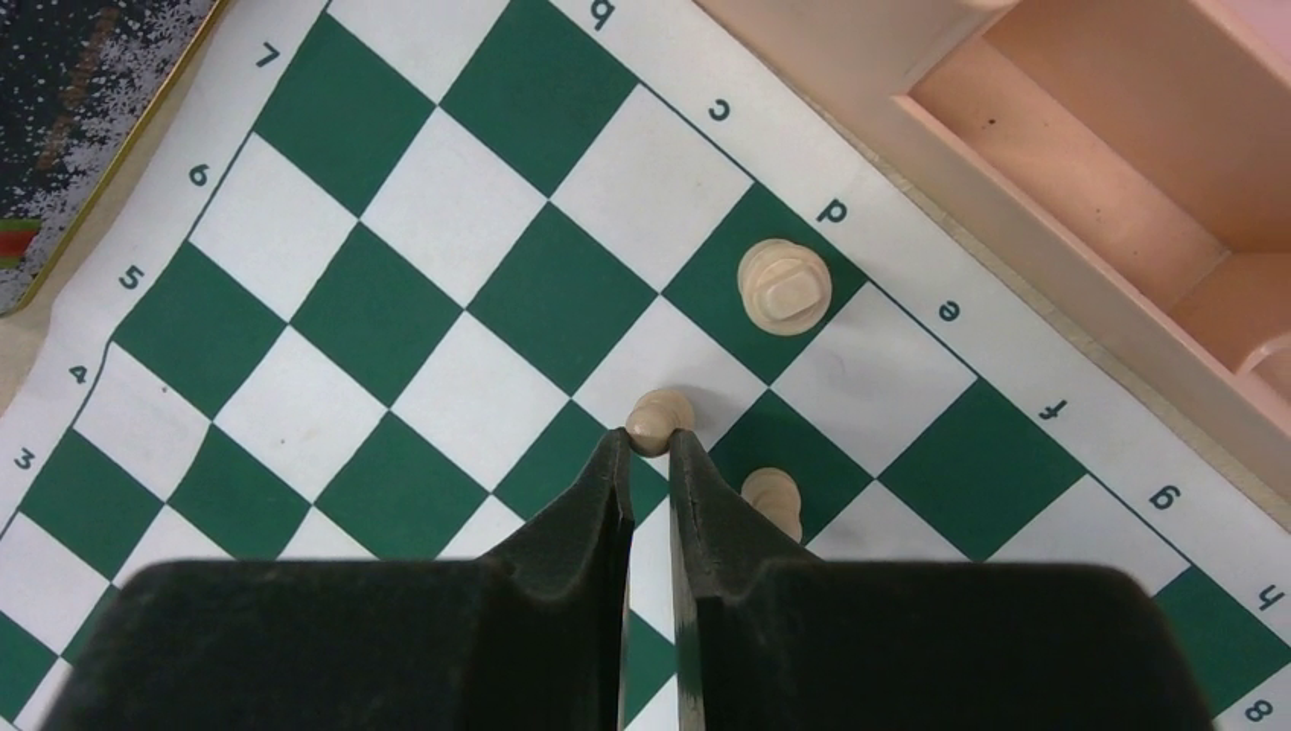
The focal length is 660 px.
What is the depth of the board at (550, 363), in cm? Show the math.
Physical size ≈ 29.2 cm
Opposite edges: (36, 364), (1088, 363)
Size in the image = √((1088 - 36)² + (364 - 363)²) = 1052 px
Distance from the camera = focal length × physical size / size in the image = 660 × 29.2 / 1052 = 18.3 cm
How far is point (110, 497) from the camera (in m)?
0.20
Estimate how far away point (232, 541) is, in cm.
19.9
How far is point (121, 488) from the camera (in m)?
0.20
